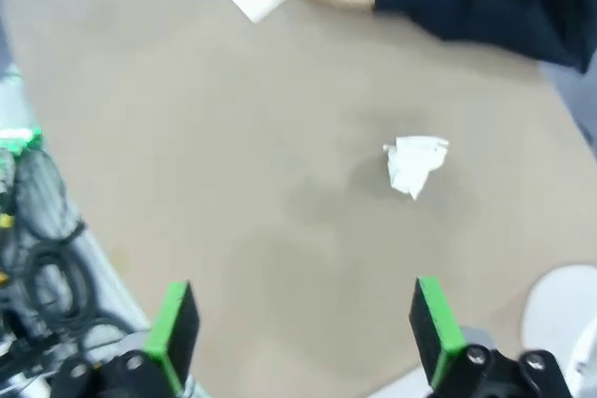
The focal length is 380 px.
gripper opening for the paper @ (415, 156): 5.7cm
camera range to the paper @ (415, 156): 40.1cm
